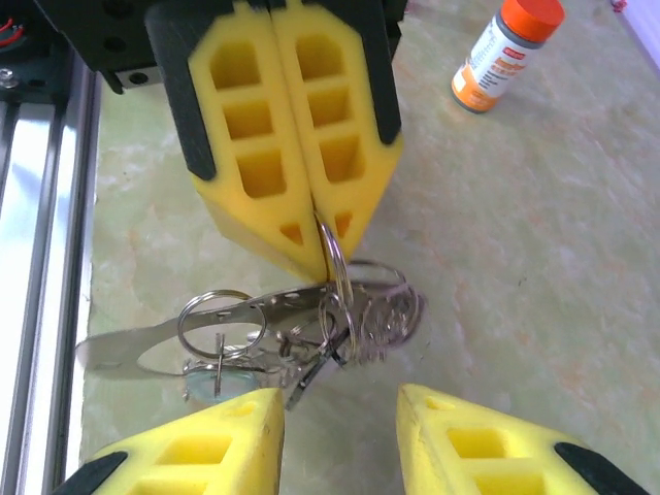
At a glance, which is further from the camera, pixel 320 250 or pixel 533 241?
pixel 533 241

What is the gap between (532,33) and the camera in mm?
342

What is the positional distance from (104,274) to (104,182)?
7.2cm

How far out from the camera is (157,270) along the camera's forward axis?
0.883 ft

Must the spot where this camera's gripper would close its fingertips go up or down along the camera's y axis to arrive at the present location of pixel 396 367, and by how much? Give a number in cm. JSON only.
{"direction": "down", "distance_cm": 4.8}

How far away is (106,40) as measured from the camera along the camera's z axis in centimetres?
10.7

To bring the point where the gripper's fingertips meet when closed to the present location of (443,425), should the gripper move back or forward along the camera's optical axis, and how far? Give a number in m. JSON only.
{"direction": "back", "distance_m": 0.022}

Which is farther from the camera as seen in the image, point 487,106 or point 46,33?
point 487,106

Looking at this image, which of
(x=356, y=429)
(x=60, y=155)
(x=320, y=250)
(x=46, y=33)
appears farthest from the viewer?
(x=46, y=33)

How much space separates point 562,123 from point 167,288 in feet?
1.504

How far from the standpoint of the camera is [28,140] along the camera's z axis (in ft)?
0.936

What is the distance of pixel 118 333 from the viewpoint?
0.241m

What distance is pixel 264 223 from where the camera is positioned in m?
0.092

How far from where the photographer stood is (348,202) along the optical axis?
0.096m

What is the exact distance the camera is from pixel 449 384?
0.290 meters

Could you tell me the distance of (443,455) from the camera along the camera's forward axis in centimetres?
6.2

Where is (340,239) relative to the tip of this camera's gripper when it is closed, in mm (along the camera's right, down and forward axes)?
(0, -39, 5)

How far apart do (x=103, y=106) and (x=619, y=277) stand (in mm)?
480

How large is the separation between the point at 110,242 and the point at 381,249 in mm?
196

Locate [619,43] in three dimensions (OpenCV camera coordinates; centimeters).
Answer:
(42.0, -30.0, 58.3)

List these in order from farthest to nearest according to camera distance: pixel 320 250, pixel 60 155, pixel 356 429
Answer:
pixel 60 155
pixel 356 429
pixel 320 250

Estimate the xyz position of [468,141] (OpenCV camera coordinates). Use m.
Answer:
(0.137, -0.108, 0.405)

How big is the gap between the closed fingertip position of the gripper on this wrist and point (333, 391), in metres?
0.183

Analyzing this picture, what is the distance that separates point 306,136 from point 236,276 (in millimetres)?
205

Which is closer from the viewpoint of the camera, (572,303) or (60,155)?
(60,155)

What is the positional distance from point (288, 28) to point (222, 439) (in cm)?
8.5

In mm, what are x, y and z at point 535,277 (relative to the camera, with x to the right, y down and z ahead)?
(179, 26, 353)
